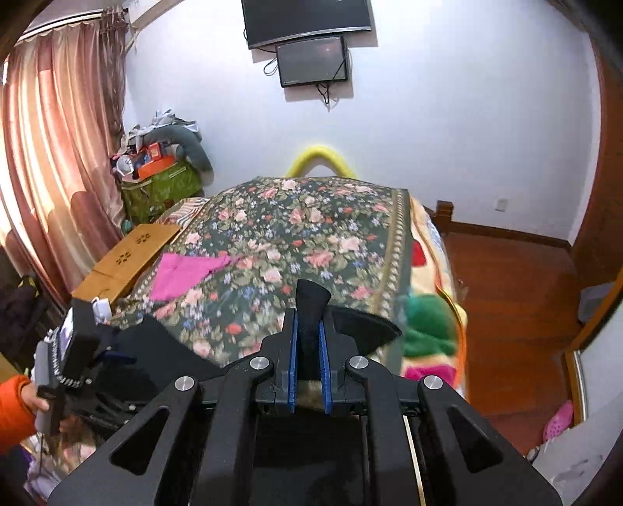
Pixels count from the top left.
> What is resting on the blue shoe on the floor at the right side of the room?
The shoe is pink, and nothing is visibly resting on it.
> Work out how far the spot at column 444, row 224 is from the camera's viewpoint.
79.1 cm.
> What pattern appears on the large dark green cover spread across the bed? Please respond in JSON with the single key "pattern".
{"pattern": "floral"}
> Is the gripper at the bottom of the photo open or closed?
The gripper appears to be closed.
